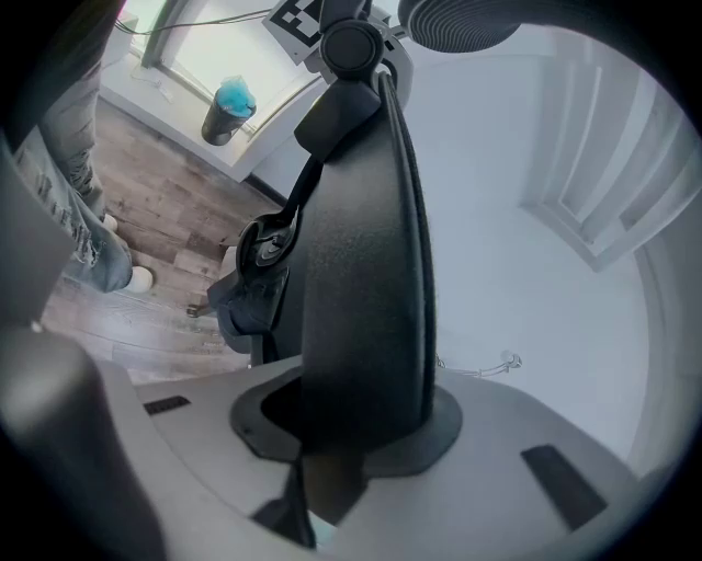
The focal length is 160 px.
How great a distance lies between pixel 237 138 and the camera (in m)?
0.701

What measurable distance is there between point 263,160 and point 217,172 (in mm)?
284

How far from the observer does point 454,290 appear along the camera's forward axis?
84.0cm

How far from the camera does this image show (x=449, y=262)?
0.895 meters

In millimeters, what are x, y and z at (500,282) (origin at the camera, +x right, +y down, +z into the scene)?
(769, 31, 681)

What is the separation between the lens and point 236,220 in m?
0.829

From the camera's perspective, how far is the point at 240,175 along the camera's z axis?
77.8cm

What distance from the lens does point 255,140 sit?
59.7cm

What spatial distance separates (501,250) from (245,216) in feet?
4.879

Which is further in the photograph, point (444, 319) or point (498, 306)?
point (444, 319)

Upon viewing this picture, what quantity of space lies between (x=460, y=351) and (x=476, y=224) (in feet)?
2.416

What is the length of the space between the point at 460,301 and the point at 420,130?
2.886 ft

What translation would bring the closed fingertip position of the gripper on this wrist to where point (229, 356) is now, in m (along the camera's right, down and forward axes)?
(-0.642, 0.378, 0.610)

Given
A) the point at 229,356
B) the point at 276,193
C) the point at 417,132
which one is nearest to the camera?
the point at 417,132

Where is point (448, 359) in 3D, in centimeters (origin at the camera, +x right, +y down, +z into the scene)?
(51.3, 44.5, 75.0)

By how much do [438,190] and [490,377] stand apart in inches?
41.50

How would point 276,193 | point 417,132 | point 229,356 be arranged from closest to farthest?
1. point 417,132
2. point 229,356
3. point 276,193

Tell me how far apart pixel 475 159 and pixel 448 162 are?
6.31 inches

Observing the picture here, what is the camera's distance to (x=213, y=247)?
70.8 cm

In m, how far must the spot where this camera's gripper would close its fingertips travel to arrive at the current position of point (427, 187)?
1.054

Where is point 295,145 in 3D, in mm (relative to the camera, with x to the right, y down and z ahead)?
(-286, -674, 695)

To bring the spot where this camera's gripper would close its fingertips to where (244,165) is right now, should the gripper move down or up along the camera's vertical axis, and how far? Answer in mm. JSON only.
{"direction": "up", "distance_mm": 665}

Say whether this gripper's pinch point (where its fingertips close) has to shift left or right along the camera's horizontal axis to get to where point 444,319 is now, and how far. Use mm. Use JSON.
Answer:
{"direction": "right", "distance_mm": 529}

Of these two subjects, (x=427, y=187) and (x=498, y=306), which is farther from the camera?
(x=427, y=187)

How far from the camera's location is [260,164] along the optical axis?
77.2cm

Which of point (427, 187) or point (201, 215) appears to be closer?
point (201, 215)

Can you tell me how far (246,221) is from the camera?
88.4 centimetres
